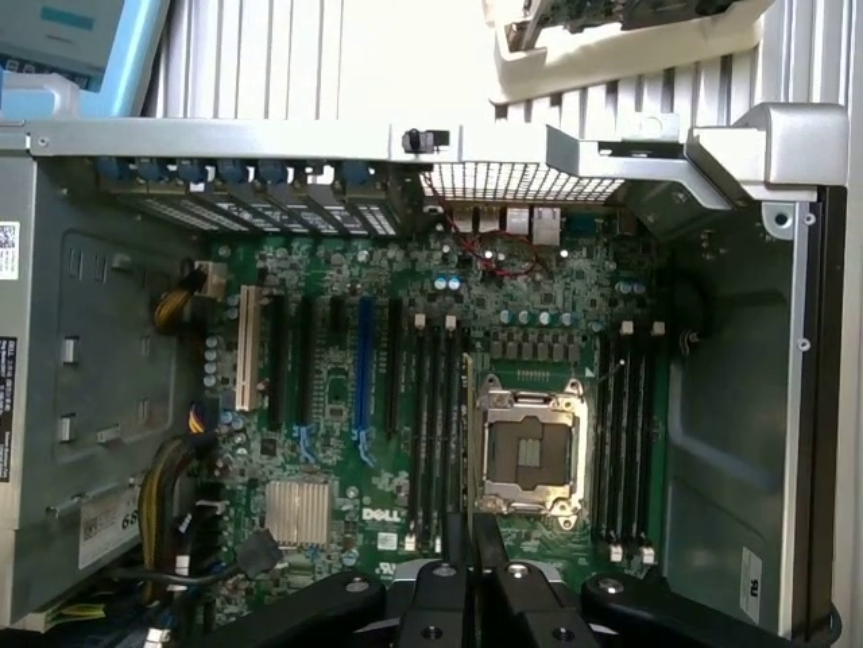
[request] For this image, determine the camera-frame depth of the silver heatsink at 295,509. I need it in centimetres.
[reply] It's 36.8 centimetres away.
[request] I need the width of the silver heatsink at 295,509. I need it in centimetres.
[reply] Around 4.5 centimetres, I'd say.
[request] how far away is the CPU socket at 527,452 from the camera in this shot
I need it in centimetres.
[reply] That's 36.3 centimetres.
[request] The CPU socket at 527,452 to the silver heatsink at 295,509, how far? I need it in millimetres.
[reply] Roughly 166 millimetres in a straight line.
